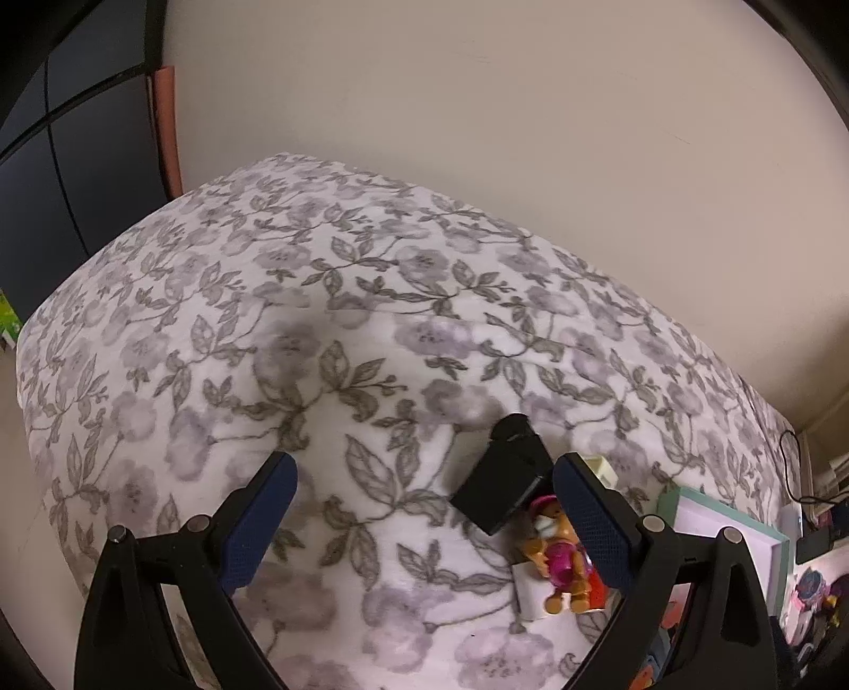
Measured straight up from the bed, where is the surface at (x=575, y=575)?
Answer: about 2.3 inches
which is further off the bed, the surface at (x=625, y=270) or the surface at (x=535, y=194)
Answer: the surface at (x=535, y=194)
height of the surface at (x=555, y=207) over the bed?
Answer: about 2.0 inches
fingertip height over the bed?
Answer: about 3.8 inches
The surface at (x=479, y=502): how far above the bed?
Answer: about 1.0 inches
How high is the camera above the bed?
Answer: about 8.8 inches
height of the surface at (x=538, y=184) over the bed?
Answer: about 2.9 inches
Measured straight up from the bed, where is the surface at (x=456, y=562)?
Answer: about 0.0 inches
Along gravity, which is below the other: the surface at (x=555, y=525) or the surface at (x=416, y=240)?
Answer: the surface at (x=416, y=240)
